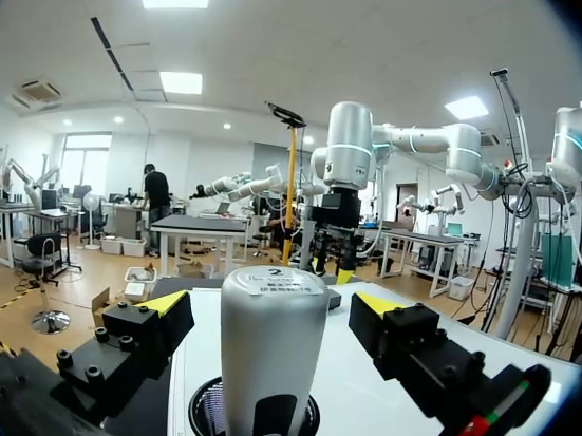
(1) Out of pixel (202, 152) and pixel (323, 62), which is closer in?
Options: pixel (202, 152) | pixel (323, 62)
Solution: pixel (323, 62)
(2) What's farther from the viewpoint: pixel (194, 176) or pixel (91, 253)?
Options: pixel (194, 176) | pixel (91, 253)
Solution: pixel (194, 176)
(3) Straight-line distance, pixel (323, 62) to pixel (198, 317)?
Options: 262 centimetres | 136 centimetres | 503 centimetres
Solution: 262 centimetres
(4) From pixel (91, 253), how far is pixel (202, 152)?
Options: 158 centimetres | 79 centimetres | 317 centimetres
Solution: 317 centimetres
